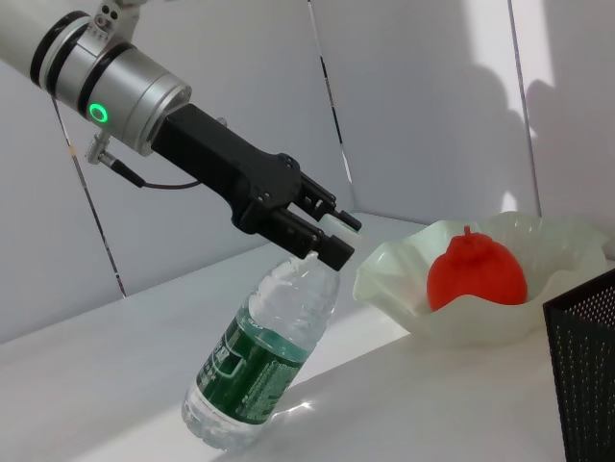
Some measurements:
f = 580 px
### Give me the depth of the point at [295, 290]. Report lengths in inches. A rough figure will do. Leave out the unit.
15

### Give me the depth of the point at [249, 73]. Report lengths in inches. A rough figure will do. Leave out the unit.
35

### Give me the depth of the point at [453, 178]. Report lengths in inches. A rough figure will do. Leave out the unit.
29

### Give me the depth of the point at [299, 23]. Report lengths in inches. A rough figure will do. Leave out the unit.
36

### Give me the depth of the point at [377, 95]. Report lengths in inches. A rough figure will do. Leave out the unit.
32

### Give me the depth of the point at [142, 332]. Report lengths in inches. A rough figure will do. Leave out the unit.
28

